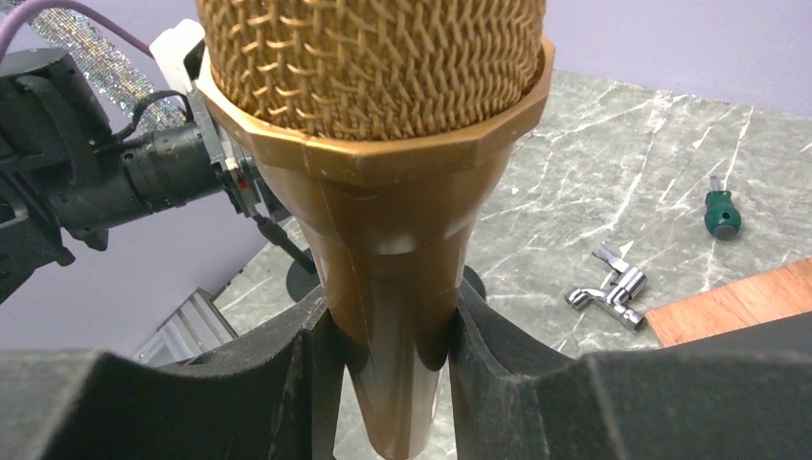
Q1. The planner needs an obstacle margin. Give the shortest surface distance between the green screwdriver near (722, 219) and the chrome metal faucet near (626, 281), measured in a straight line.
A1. 4 in

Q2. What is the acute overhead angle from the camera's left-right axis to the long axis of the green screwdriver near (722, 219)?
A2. 74 deg

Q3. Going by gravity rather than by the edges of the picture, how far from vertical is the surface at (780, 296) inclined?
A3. 88 deg

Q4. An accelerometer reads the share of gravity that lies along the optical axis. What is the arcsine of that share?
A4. 49 deg

